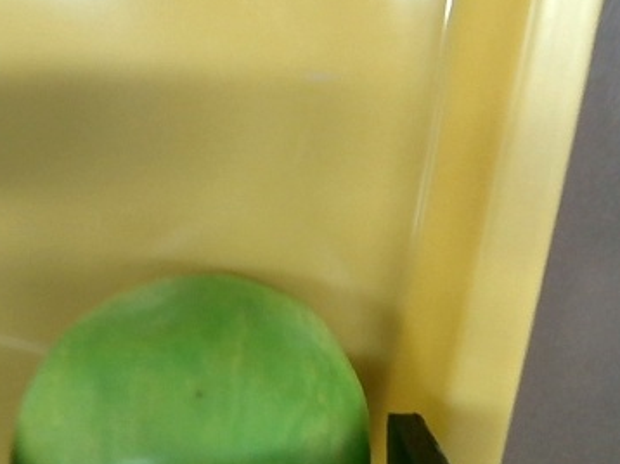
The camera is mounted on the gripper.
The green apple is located 48 mm from the end effector's fingertips.
